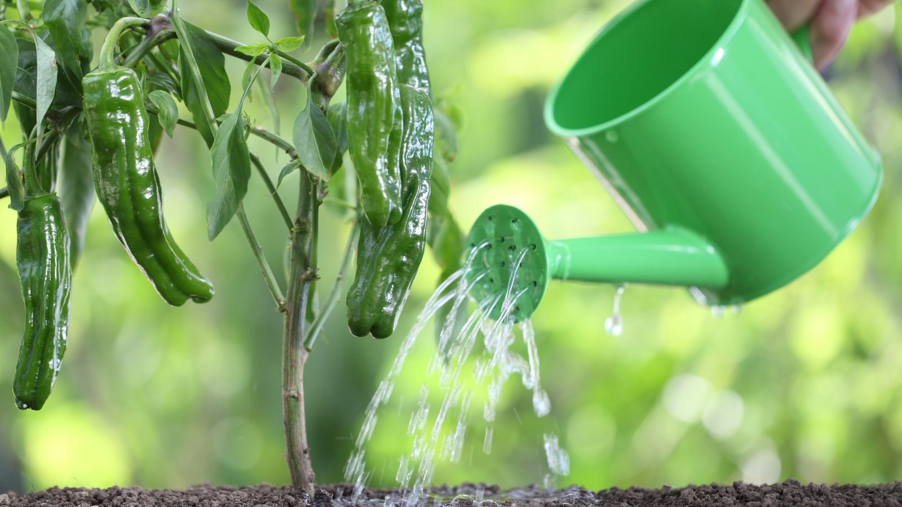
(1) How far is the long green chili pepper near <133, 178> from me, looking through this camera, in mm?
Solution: Close to 485 mm.
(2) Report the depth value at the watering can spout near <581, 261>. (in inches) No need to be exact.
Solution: Roughly 24 in.
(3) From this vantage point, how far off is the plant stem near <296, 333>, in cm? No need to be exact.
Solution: Estimated at 57 cm.
